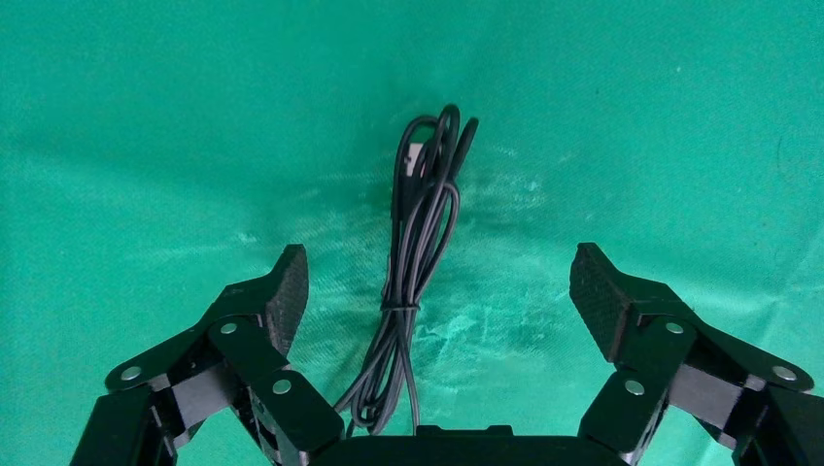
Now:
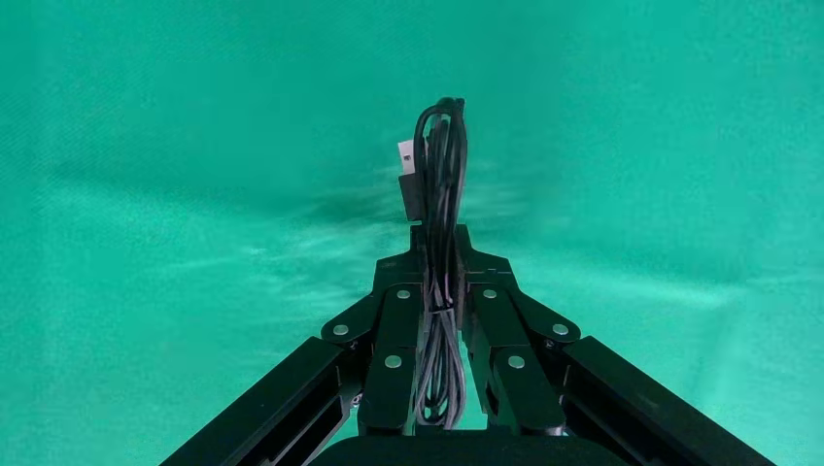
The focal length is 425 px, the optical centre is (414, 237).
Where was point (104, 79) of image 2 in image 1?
[78, 36]
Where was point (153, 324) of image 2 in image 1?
[134, 317]
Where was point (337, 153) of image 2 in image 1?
[344, 133]
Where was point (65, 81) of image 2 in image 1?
[31, 36]
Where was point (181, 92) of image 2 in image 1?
[168, 56]
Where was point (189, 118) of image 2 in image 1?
[177, 87]
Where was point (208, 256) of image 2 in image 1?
[197, 244]
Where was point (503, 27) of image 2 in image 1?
out of view
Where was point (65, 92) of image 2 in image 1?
[32, 50]
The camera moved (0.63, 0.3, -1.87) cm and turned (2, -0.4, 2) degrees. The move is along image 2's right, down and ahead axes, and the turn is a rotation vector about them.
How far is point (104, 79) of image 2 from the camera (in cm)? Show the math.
Match in image 1: (78, 36)
Lens distortion: small
Without the rotation = (78, 36) rotated by (-2, 0.4, -2) degrees = (81, 66)
Parallax in x = 81 - 104 = -23 px
Pixels from centre = 81 - 414 = -333 px
Depth = (focal length * move right - pixels from centre * move ahead) / parallax = (425 * 0.63 - (-333) * (-1.87)) / (-23) = (267.75 - 622.71) / (-23) = -354.96 / (-23) = 15.4 cm
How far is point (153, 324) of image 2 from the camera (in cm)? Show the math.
Match in image 1: (134, 317)
Lens distortion: small
Without the rotation = (134, 317) rotated by (-2, 0.4, -2) degrees = (139, 342)
Parallax in y = 342 - 324 = 18 px
Pixels from centre = 342 - 237 = 105 px
Depth = (focal length * move down - pixels from centre * move ahead) / parallax = (425 * 0.3 - 105 * (-1.87)) / 18 = (127.5 - (-196.35)) / 18 = 323.85 / 18 = 18.0 cm
